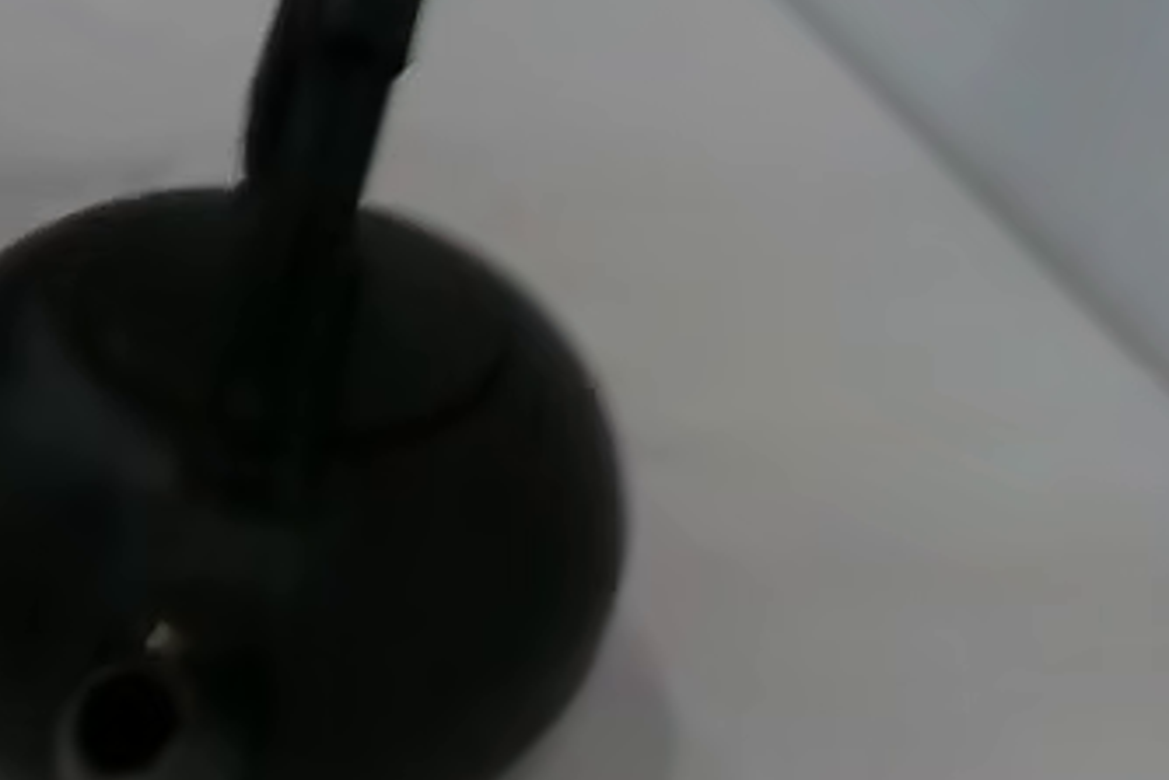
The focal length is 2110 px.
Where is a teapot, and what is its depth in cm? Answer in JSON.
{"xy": [250, 522], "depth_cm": 31.5}
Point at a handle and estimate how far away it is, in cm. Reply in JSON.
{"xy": [327, 85], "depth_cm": 30.2}
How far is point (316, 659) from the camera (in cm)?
31.8
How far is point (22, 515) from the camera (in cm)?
32.2
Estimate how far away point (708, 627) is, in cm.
43.6
